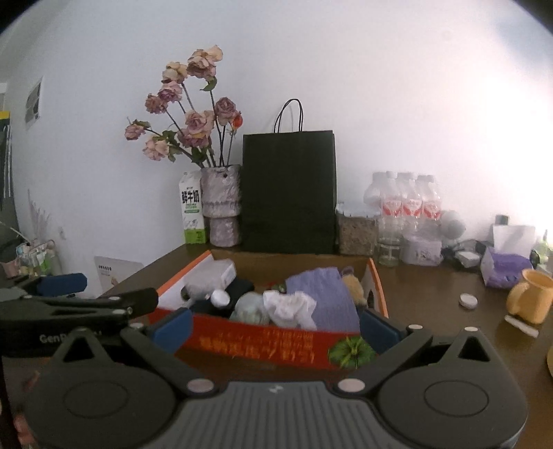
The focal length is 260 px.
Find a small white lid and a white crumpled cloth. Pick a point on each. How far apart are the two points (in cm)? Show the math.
Small white lid: pixel (468, 300), depth ≈ 40.1 cm
White crumpled cloth: pixel (286, 307), depth ≈ 35.2 cm
Offset in the image plane ≈ 36.8 cm
Depth offset = 40.1 − 35.2 = 4.9 cm
Straight-line distance = √(offset in the image plane² + depth offset²) = √(36.8² + 4.9²) = 37.1 cm
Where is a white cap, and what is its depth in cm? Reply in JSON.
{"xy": [221, 297], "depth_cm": 39.5}
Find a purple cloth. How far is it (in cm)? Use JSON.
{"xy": [325, 296], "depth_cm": 38.2}
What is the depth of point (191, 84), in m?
0.737
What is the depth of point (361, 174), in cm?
70.5
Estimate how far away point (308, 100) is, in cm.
66.9
